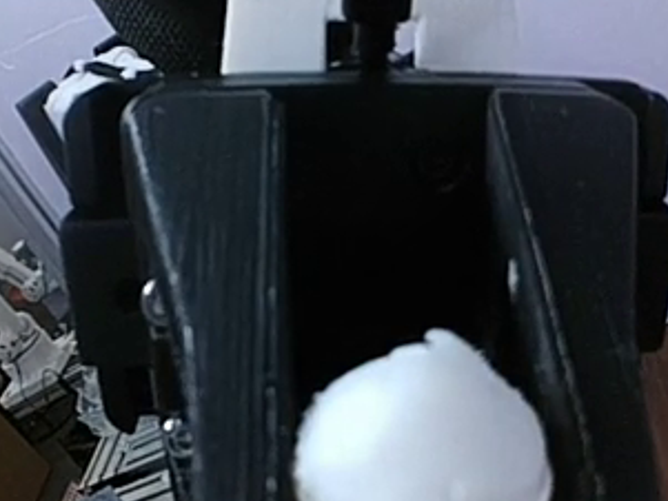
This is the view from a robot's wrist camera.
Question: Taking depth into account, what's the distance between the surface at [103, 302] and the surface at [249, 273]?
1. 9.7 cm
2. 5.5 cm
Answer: 2.

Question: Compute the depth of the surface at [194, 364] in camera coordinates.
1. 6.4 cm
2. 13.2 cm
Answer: 1.

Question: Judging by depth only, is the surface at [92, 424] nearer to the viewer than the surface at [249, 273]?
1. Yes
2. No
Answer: 2.

